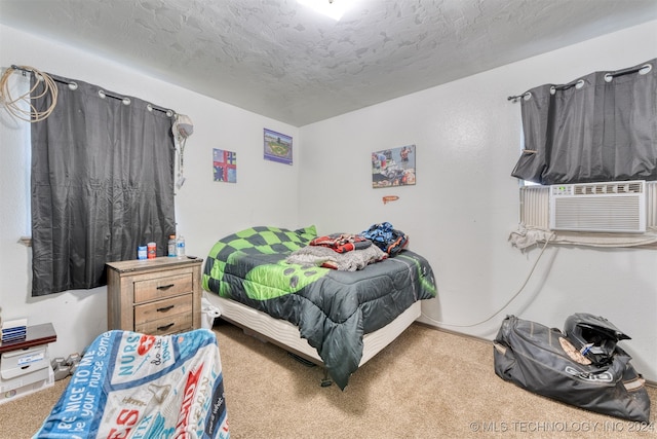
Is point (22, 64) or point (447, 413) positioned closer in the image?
point (447, 413)

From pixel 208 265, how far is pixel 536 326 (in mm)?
2868

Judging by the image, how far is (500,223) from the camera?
87.6 inches

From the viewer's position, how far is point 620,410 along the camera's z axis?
1436 millimetres

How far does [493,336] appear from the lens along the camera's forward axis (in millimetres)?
2285

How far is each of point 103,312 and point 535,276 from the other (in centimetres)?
354

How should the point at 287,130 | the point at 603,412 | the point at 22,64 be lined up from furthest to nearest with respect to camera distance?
1. the point at 287,130
2. the point at 22,64
3. the point at 603,412

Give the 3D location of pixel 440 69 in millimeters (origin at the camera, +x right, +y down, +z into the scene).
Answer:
(985, -1314, 2254)

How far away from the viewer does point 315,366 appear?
6.37 feet

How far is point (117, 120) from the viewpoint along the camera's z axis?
82.2 inches

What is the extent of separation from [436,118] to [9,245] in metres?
3.51

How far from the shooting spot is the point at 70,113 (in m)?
1.87

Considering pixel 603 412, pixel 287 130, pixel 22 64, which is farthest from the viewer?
pixel 287 130

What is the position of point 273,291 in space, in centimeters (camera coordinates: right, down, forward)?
(-42, 55, 197)

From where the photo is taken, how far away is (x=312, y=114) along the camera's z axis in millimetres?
3256

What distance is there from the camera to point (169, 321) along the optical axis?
78.3 inches

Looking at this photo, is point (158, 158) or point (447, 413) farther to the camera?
point (158, 158)

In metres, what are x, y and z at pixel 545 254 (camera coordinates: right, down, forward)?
(1.73, 0.28, 2.05)

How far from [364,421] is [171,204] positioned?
7.67 feet

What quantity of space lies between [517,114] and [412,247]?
1472 millimetres

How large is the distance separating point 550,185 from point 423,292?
1302 mm

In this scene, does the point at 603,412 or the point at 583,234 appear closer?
the point at 603,412

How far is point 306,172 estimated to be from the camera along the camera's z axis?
365 cm
